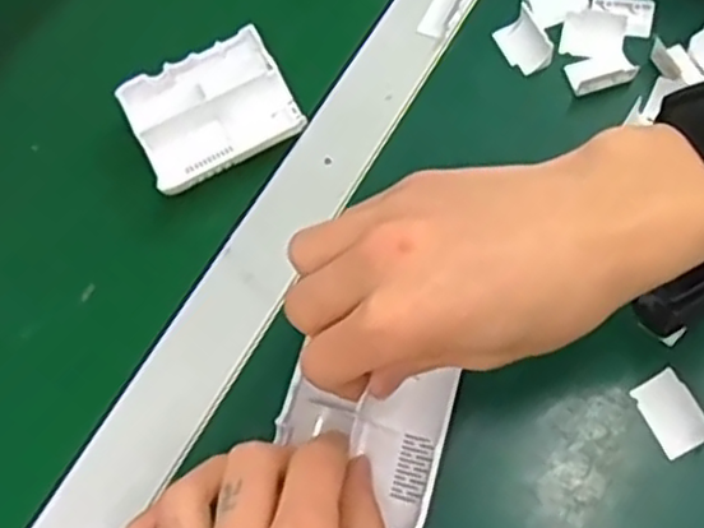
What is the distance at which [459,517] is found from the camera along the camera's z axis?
0.361 m

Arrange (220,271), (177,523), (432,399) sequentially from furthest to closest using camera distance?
(220,271) → (432,399) → (177,523)

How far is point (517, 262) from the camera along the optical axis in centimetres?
27.8

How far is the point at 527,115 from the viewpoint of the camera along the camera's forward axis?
0.433m

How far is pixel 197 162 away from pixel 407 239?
174 millimetres

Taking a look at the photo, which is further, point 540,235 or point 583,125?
point 583,125

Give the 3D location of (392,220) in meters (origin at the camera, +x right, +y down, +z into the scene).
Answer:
(0.015, -0.016, 0.302)

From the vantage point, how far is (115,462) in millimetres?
383

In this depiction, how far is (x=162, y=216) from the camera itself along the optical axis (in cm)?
43.7

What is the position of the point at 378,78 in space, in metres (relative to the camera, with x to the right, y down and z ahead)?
(0.014, -0.098, 0.438)

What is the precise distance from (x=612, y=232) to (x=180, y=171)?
0.768ft

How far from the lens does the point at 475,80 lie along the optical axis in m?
0.441

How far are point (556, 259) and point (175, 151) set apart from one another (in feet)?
0.742

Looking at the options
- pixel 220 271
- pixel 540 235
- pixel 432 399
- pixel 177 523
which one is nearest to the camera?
pixel 540 235

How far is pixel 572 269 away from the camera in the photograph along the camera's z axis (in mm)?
276

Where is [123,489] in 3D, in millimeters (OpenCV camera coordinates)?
(-96, 95, 376)

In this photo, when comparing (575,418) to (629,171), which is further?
(575,418)

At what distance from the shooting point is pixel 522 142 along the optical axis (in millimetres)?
435

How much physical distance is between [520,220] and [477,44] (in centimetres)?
19.1

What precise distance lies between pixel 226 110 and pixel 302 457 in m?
0.198

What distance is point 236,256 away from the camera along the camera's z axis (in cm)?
41.8

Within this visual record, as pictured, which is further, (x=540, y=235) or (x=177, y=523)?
(x=177, y=523)

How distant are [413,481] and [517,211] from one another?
0.133 m
